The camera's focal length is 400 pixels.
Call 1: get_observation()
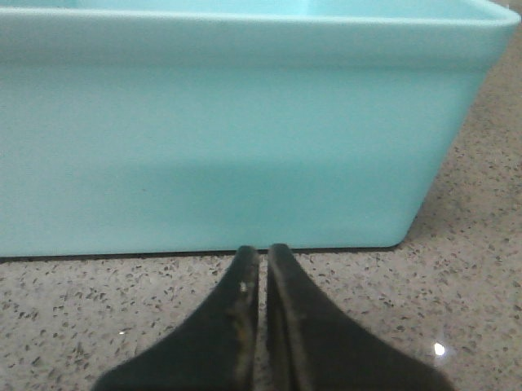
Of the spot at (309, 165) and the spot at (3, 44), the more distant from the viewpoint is the spot at (309, 165).
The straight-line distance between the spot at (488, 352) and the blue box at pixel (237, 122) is 124 millimeters.
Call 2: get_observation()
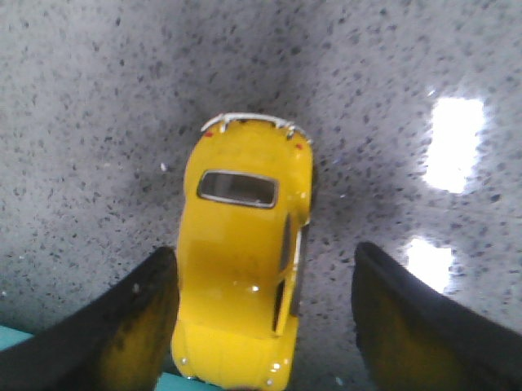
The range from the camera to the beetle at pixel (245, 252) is 118 millimeters.
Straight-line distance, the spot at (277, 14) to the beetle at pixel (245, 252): 87 millimeters.
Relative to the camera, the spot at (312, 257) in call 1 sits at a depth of 183 millimeters.
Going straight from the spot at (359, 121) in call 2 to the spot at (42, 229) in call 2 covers 149 millimeters.
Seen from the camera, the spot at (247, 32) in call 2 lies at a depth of 151 millimeters.
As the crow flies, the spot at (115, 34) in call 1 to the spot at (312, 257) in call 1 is 121 millimeters.
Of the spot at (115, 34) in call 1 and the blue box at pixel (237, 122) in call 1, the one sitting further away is the blue box at pixel (237, 122) in call 1.
